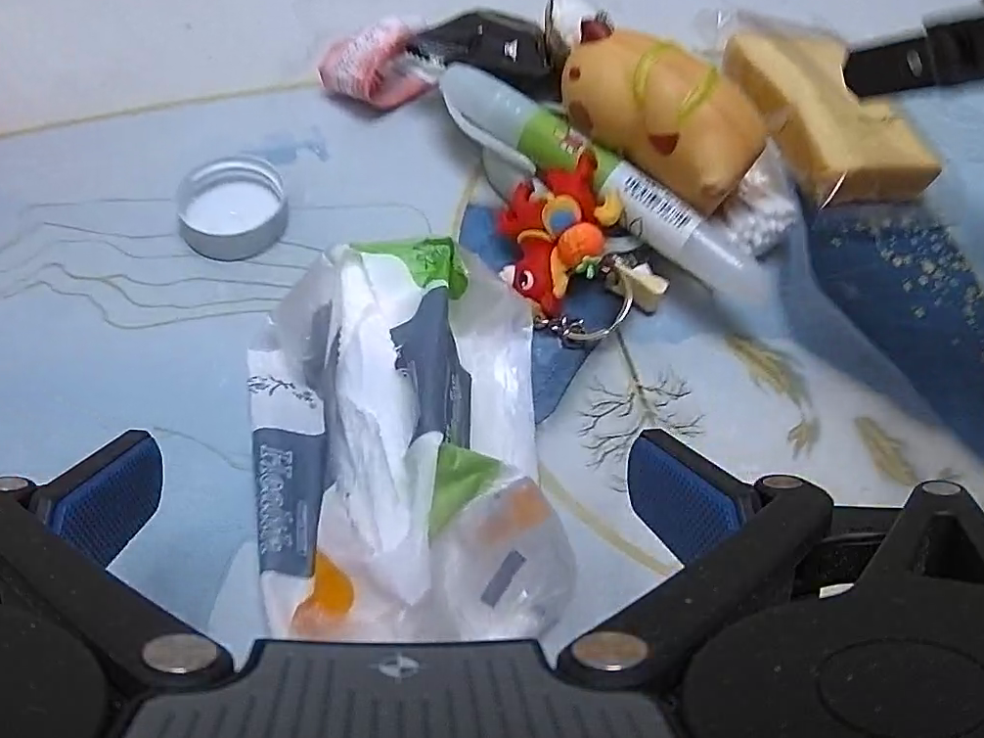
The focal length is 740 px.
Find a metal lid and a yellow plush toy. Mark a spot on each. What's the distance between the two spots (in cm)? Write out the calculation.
Metal lid: at (233, 212), depth ≈ 26.3 cm
Yellow plush toy: at (635, 93), depth ≈ 22.4 cm
Difference across the image ≈ 14.1 cm
Depth difference = 26.3 - 22.4 = 3.9 cm
Distance = √(difference across the image² + depth difference²) = √(14.1² + 3.9²) = 14.6 cm
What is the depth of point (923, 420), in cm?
21.4
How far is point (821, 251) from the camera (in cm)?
26.4
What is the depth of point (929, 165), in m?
0.265
